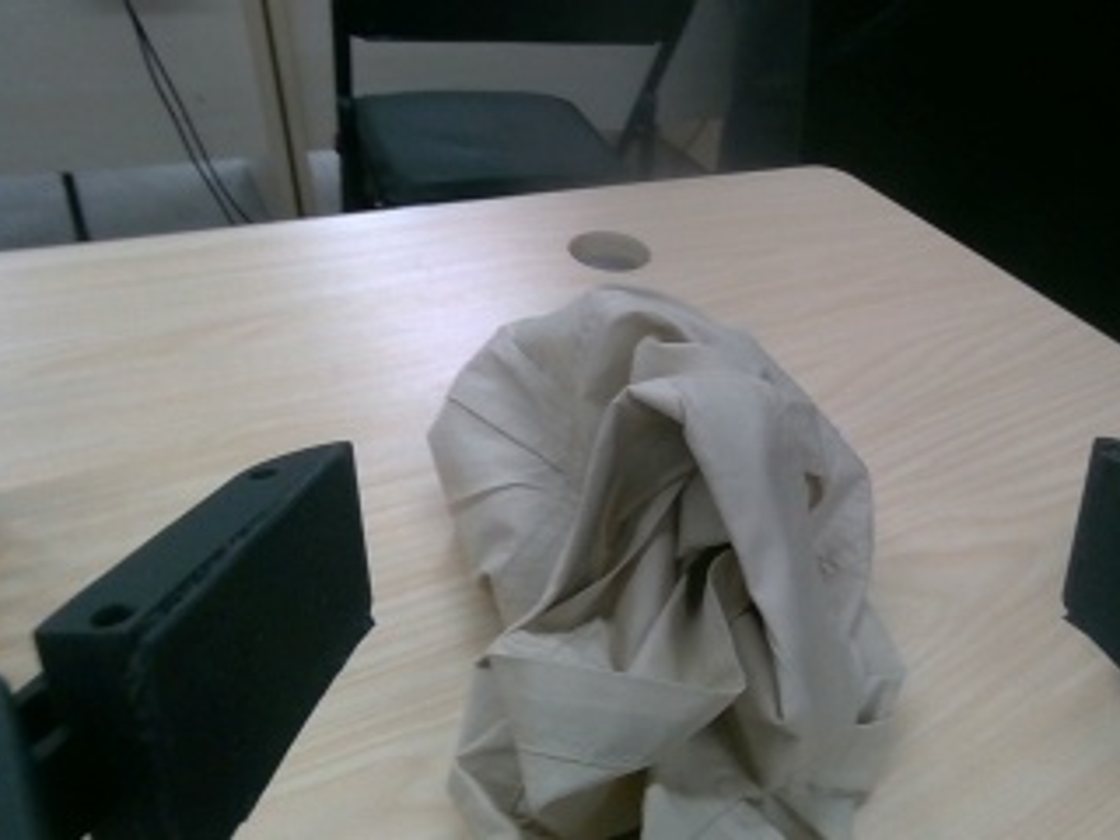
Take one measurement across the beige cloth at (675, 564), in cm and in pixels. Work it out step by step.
Real span: about 12.3 cm
Edges: (482, 576), (869, 553)
Span in pixels = sqrt((869 - 482)^2 + (576 - 553)^2) = 388 px
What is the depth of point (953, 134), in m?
1.21
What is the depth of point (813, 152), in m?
1.50
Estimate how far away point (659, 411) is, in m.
0.17
